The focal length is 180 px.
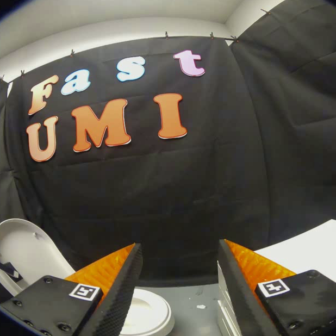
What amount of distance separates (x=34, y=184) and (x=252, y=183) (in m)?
1.576

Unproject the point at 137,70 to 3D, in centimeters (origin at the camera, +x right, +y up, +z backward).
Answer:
(-22.7, 79.9, -108.2)

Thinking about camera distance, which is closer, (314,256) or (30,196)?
(314,256)

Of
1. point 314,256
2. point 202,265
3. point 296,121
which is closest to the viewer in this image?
point 314,256

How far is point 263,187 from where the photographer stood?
1.033 metres

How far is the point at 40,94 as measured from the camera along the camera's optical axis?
1.082 meters

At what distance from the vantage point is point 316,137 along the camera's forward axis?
0.700 metres

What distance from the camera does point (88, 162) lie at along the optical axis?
106.7 centimetres

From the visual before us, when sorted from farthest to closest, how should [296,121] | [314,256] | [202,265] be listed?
[202,265] → [296,121] → [314,256]

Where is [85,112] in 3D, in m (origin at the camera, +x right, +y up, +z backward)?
(-0.564, 0.435, -1.067)

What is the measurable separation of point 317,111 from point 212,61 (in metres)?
0.848

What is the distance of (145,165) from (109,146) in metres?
0.265

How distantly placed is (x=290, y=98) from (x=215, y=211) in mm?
939

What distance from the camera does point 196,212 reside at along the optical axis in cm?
104.9

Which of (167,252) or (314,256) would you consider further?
(167,252)

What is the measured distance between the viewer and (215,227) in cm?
103.9

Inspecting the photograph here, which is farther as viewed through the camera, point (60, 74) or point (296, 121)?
point (60, 74)

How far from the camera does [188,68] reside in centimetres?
108.2

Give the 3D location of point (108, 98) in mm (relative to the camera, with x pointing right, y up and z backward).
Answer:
(-408, 541, -1073)

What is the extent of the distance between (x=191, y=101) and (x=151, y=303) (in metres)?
1.249

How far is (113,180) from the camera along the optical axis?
3.494ft

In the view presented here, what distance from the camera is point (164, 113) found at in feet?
3.513

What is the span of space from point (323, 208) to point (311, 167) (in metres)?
0.278
